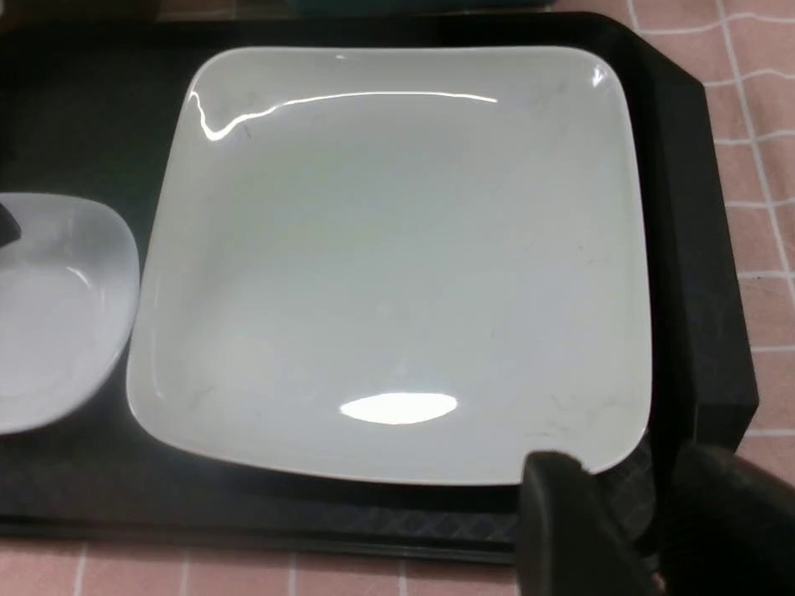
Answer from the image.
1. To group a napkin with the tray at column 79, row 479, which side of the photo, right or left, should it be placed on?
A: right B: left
B
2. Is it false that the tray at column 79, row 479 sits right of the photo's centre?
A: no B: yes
B
